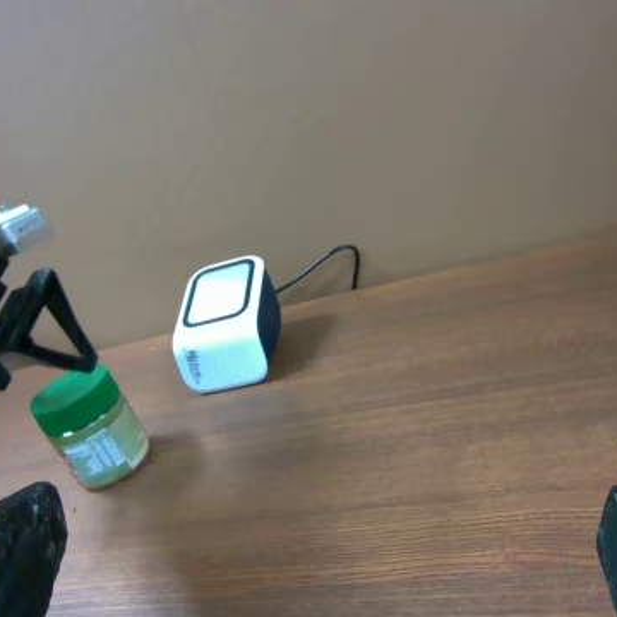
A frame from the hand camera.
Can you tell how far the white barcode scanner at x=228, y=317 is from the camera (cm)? The white barcode scanner at x=228, y=317 sits about 52.1cm away.
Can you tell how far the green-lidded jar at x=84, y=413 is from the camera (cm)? The green-lidded jar at x=84, y=413 sits about 42.8cm away.
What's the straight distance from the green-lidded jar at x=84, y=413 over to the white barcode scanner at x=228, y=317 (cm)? About 15.1cm, straight-line.
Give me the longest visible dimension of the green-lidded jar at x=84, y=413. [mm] About 95mm.
